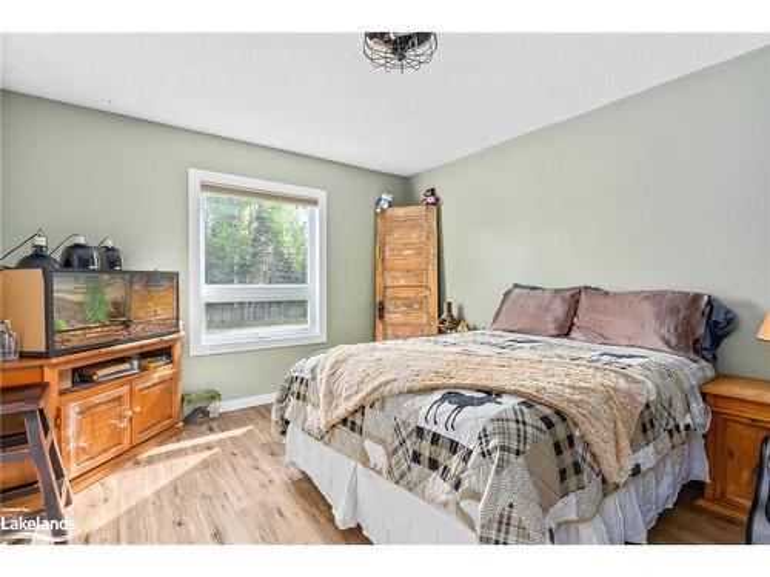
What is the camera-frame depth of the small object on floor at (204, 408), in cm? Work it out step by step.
Opposite edges: (182, 400), (221, 400)
Actual size parallel to the image plane ~ 31.9 cm
Size in pixels = 221 - 182 = 39 px
Focal length ~ 400 px
Distance from the camera = focal length * actual size / size in pixels = 400 * 31.9 / 39 = 327.2 cm
